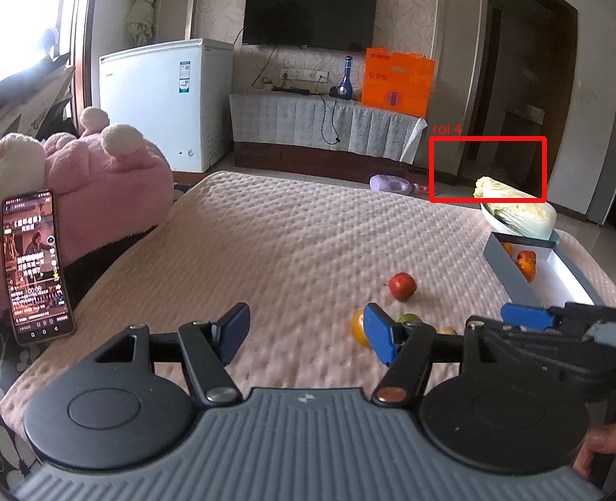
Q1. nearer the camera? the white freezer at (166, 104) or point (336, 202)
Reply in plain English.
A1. Point (336, 202), it seems.

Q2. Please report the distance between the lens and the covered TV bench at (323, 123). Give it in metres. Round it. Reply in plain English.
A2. Somewhere near 1.67 m.

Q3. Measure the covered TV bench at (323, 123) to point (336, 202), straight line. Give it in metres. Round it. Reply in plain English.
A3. Around 1.34 m.

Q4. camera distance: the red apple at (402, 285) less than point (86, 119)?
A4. yes

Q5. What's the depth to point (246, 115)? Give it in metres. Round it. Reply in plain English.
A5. 1.71 m or so.

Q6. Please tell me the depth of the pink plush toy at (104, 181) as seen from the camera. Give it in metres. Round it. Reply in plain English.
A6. The pink plush toy at (104, 181) sits about 0.28 m away.

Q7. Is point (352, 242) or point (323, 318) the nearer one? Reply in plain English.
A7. Going with point (323, 318).

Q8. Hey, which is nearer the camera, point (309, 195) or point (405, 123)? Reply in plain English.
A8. The closer one is point (309, 195).

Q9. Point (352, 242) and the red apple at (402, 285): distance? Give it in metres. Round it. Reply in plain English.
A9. I'd say 0.12 m.

